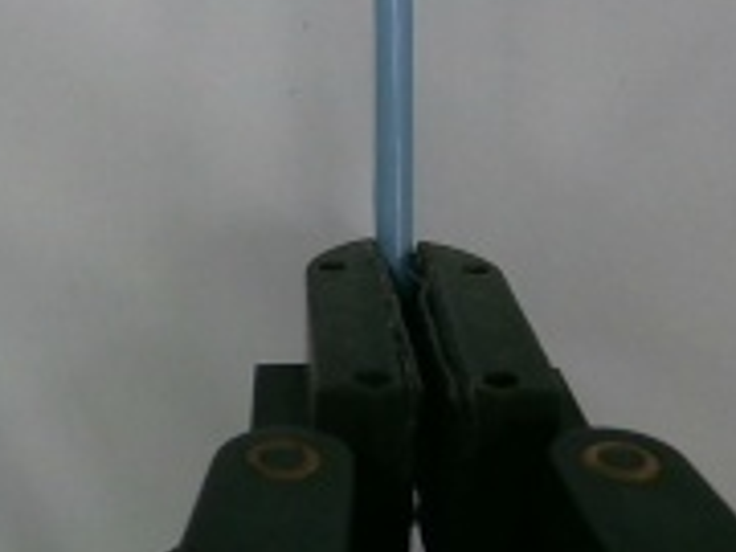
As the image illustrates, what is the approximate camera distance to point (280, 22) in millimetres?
121

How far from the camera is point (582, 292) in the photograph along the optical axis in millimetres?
124

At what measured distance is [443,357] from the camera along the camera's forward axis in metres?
0.083

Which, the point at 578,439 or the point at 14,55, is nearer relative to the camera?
the point at 578,439

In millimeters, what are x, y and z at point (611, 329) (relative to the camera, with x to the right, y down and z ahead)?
(33, 7, 124)

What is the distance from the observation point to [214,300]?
0.409ft

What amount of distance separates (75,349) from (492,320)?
6.8 cm

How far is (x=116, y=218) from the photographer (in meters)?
0.124

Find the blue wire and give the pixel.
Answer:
(390, 18)

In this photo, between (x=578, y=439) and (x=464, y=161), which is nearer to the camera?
(x=578, y=439)

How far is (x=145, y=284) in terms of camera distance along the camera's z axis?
12.5 cm

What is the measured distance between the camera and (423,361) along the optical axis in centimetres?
8.8

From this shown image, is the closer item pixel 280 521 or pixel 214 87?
pixel 280 521

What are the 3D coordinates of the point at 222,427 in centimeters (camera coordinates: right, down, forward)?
(-2.1, 2.2, 12.6)

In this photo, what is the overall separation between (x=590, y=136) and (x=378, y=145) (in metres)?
0.029

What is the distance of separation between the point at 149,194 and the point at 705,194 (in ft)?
0.250

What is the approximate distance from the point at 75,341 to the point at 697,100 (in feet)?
0.302

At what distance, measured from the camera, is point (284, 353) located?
0.125 meters
